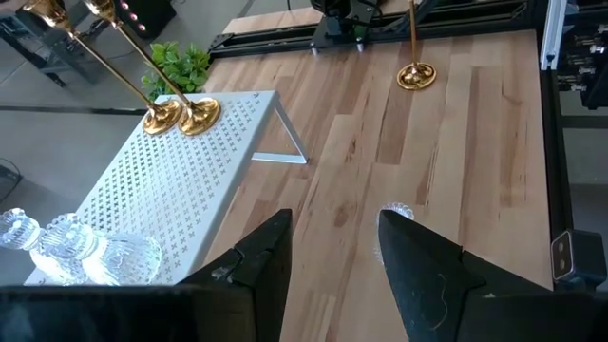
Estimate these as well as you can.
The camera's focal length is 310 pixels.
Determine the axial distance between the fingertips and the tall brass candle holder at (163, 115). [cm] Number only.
36.2
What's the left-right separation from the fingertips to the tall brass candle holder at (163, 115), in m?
left: 0.224
